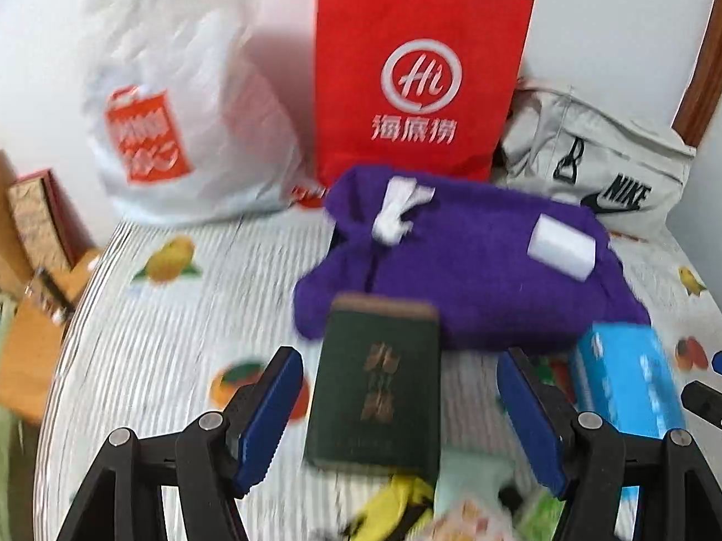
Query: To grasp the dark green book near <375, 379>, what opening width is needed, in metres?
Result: approx. 0.077 m
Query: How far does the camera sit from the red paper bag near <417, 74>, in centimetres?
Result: approx. 31.9 cm
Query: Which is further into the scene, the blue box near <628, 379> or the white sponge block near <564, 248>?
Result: the white sponge block
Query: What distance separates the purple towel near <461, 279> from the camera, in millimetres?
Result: approx. 339 mm
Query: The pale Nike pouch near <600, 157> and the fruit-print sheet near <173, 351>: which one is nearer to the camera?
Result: the fruit-print sheet
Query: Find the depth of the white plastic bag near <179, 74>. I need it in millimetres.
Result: approx. 201 mm
